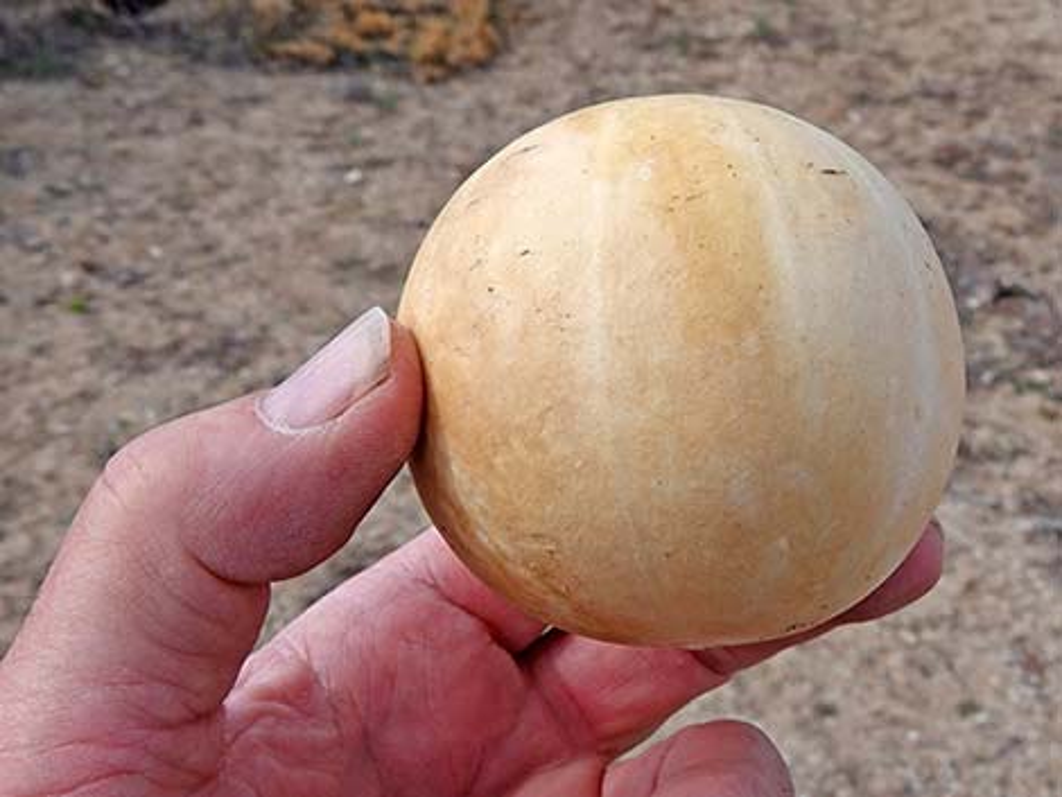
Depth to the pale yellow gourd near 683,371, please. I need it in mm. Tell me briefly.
From the lens, the pale yellow gourd near 683,371 is about 320 millimeters away.

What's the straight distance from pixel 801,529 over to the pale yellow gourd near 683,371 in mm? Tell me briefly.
The 3D distance between pixel 801,529 and the pale yellow gourd near 683,371 comes to 27 millimeters.

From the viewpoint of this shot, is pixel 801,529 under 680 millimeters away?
yes

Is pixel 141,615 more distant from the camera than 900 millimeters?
no

